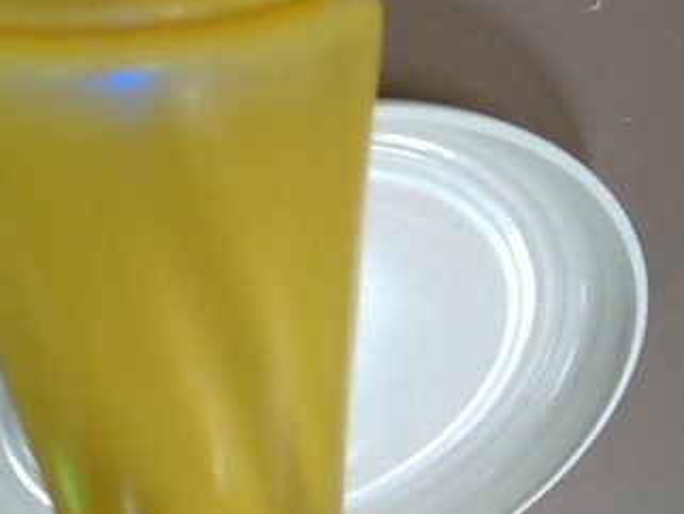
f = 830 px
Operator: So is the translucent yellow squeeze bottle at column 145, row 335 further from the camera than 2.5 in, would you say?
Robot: yes
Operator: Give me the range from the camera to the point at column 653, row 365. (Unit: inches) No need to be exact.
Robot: about 12 in
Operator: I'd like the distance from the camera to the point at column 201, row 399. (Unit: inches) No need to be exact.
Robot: about 4 in
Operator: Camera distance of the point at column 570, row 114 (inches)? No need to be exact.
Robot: about 9 in
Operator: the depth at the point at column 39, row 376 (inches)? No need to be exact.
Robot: about 5 in
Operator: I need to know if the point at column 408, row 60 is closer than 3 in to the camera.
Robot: no
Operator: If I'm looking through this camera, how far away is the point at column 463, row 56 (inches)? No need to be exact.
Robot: about 8 in
